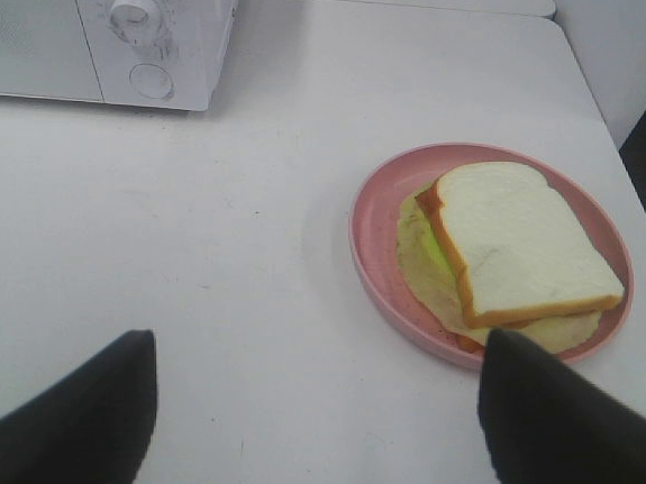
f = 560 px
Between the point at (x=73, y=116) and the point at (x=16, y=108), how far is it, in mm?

54 mm

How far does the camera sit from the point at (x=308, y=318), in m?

0.404 m

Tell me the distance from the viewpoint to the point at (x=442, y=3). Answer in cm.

68.8 cm

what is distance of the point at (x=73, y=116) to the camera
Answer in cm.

51.7 cm

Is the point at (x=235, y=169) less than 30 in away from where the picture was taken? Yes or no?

yes

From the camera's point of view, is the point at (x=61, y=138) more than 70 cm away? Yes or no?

no

